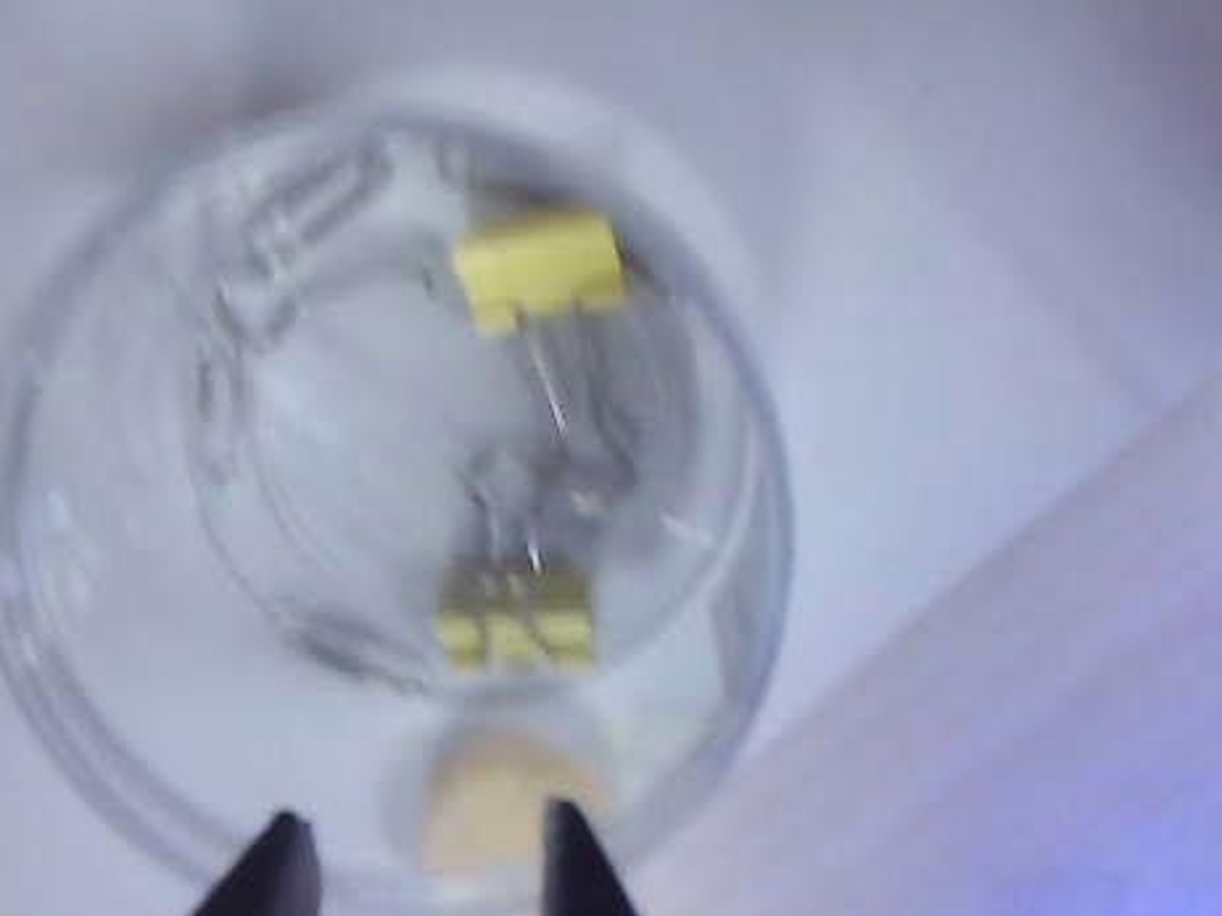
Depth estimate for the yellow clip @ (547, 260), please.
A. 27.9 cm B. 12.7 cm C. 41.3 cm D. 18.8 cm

D

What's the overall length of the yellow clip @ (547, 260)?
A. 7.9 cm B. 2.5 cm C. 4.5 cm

B

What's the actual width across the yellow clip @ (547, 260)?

1.6 cm

